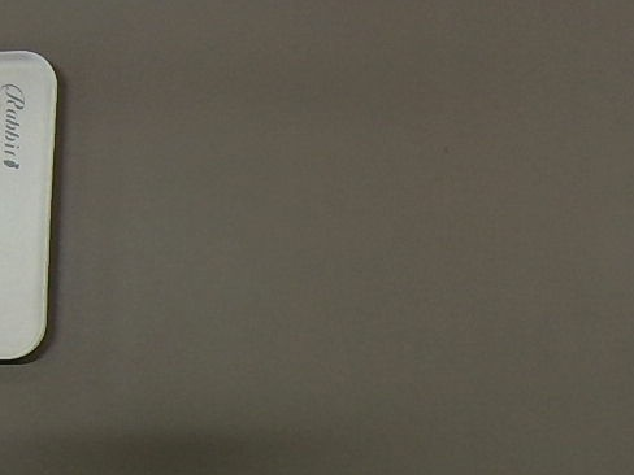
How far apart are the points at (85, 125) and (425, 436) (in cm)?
45.6
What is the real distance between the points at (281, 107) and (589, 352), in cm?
38.9
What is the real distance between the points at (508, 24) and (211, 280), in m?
0.392
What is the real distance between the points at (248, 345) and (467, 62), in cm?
35.5
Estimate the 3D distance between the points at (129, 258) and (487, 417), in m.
0.383
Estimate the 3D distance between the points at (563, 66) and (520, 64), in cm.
4.3
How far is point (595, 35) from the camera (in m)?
0.893
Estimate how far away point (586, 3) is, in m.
0.894
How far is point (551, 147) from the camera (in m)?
0.881
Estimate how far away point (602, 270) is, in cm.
86.8
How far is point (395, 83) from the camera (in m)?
0.889
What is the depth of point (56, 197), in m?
0.869
